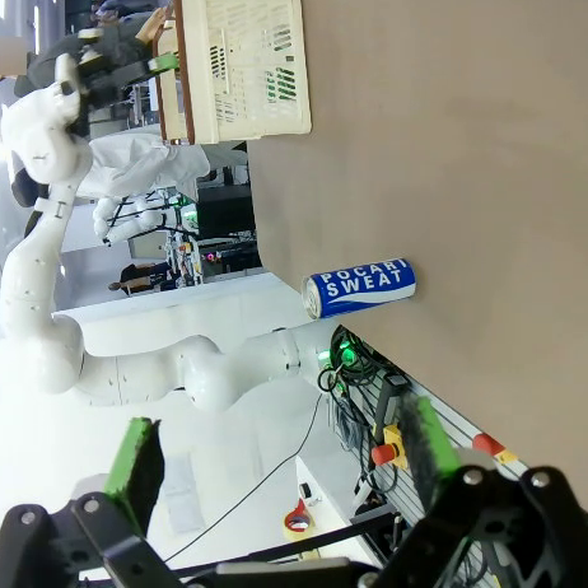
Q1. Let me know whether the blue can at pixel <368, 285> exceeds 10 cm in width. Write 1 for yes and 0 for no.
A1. 0

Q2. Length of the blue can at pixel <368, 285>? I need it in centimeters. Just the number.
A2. 13.8

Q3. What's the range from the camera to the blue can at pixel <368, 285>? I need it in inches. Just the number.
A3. 20.3

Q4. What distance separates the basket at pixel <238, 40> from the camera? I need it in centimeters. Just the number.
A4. 63.1

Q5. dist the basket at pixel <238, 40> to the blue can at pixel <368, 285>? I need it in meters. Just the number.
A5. 0.432

